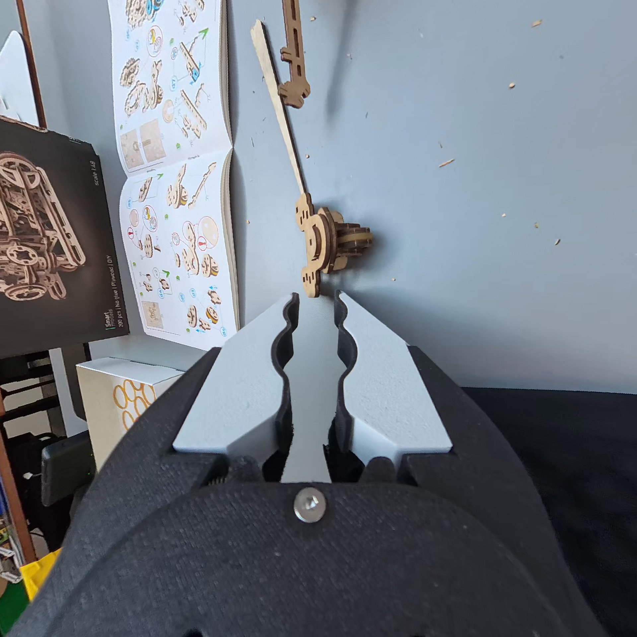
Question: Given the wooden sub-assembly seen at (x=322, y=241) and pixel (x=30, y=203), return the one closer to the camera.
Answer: The wooden sub-assembly seen at (x=322, y=241)

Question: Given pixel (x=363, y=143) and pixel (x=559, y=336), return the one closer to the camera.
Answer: Pixel (x=559, y=336)

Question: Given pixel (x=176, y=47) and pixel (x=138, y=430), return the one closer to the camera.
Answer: Pixel (x=138, y=430)

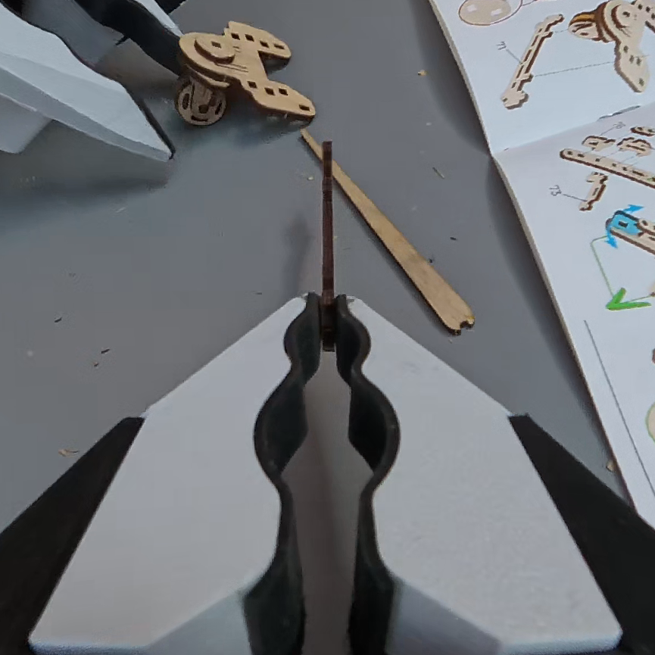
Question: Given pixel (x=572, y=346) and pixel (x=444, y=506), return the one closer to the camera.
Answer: Pixel (x=444, y=506)

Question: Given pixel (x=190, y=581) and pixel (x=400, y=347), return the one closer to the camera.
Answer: Pixel (x=190, y=581)

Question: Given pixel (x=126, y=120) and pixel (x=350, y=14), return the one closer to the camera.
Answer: Pixel (x=126, y=120)

